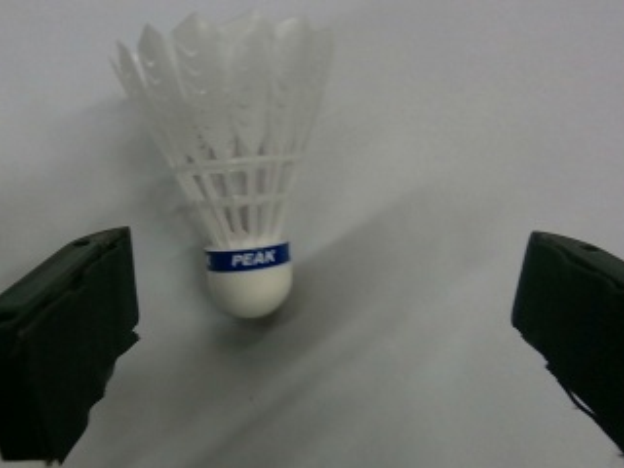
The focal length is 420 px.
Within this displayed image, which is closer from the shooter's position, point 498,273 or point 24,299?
point 24,299

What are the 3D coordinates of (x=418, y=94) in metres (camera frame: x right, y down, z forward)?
(0.041, -0.054, 0.167)

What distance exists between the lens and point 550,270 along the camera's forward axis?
0.08 metres

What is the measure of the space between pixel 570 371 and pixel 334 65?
12.8cm

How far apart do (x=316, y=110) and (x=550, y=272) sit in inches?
4.02

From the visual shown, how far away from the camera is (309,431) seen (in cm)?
14.2

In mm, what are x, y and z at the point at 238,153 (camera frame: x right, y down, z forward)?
(-21, -23, 118)

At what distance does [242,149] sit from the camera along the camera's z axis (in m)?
0.12

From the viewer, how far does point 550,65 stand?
0.589 feet

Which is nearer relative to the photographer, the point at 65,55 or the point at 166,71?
the point at 166,71

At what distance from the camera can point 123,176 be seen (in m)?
0.14

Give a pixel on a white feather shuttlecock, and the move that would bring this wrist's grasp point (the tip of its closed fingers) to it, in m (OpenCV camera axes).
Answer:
[238,166], offset (-0.023, -0.026, 0.003)

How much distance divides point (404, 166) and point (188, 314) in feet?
0.31

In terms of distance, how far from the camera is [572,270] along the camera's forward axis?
0.08 meters

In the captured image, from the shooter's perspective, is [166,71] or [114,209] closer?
[166,71]

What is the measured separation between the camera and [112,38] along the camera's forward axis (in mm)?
150

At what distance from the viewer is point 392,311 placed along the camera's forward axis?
153 millimetres

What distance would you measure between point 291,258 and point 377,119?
6.2 centimetres
